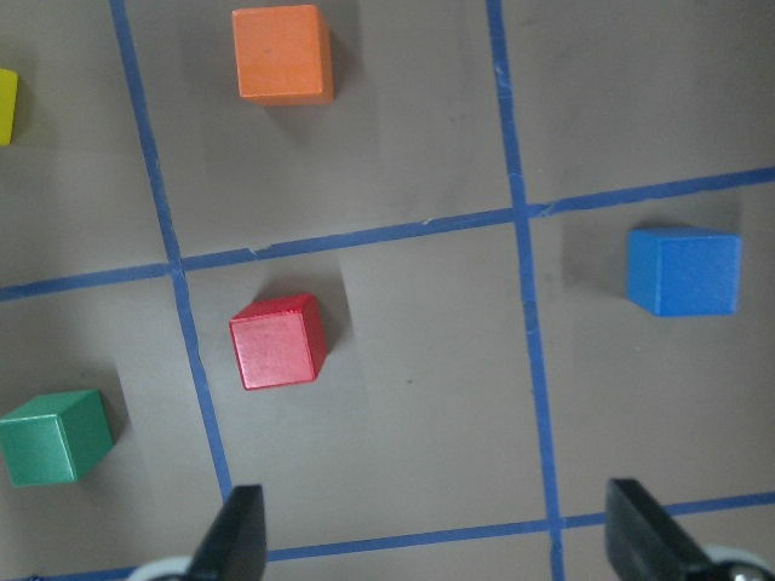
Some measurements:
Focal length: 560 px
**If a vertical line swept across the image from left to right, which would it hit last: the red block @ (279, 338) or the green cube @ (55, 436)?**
The red block.

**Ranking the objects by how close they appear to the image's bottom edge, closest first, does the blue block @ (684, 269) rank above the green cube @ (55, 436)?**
No.

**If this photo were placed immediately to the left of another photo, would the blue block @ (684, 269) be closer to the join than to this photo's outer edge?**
Yes.

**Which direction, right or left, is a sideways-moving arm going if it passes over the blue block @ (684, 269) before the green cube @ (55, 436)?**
Left.

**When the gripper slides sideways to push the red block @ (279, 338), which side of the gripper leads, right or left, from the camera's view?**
Left.

